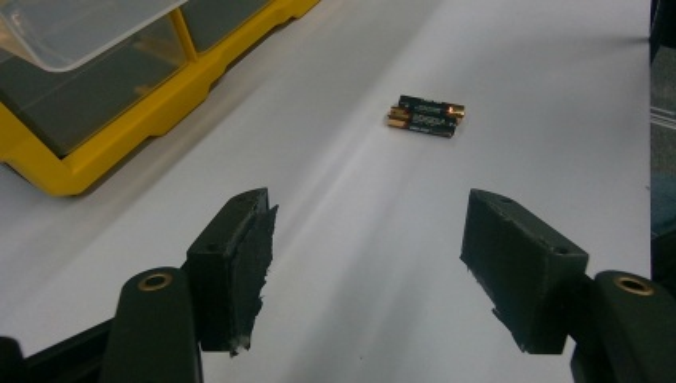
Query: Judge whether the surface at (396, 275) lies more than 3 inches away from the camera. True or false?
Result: True.
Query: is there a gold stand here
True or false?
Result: False.
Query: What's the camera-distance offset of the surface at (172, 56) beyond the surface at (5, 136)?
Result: The distance from the camera to the surface at (172, 56) minus the distance to the surface at (5, 136) comes out to 3.3 inches.
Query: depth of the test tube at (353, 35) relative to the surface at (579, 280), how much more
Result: I can't answer that: there isn't a test tube in the photo.
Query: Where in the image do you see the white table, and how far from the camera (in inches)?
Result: (335, 240), 8.4 inches
